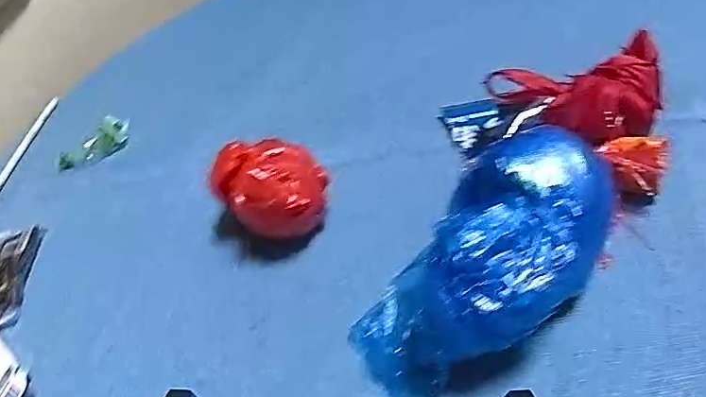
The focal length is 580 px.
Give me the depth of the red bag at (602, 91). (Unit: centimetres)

24.7 centimetres

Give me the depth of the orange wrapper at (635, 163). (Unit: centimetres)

24.5 centimetres

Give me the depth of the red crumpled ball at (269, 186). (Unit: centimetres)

28.4 centimetres

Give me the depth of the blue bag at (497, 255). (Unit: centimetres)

19.7 centimetres

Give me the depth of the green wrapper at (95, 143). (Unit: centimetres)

46.1 centimetres

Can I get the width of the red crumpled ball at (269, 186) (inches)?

2.5 inches

